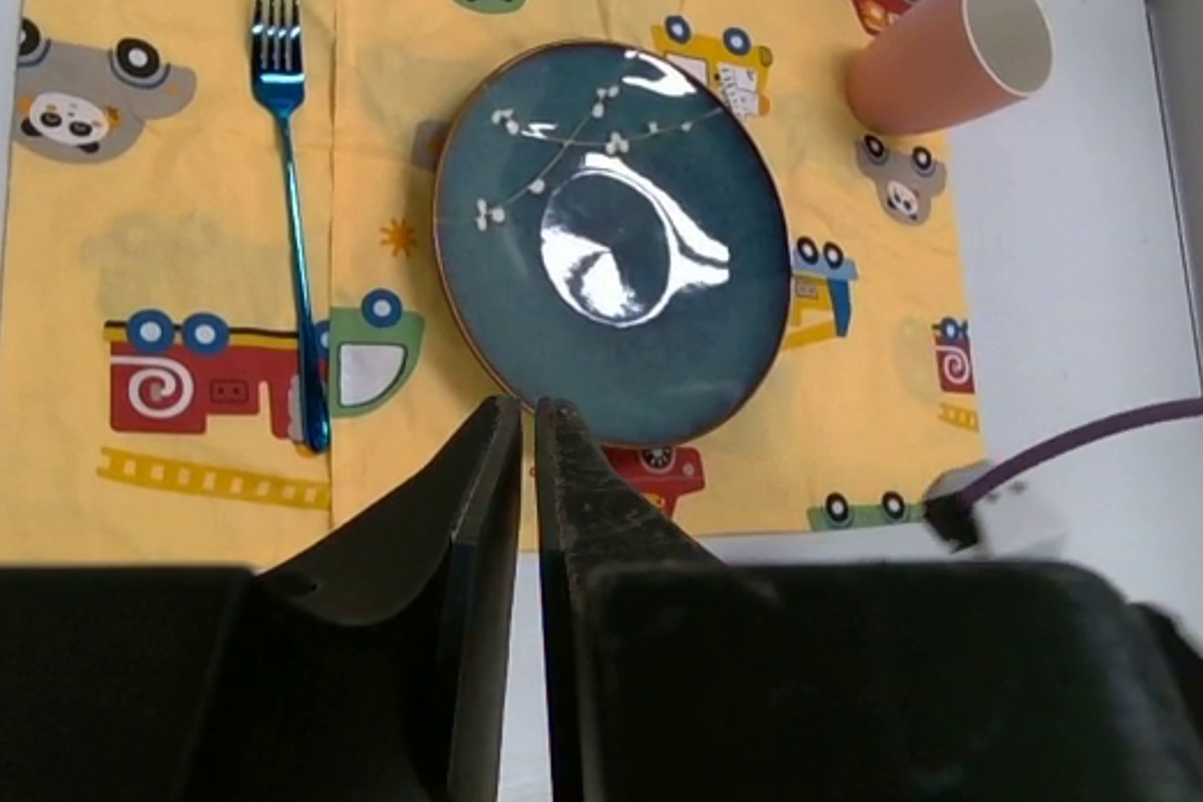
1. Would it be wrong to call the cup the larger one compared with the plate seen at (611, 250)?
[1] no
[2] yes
[2]
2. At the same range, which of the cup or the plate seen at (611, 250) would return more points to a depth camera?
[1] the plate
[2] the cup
[1]
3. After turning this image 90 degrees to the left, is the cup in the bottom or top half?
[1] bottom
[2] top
[2]
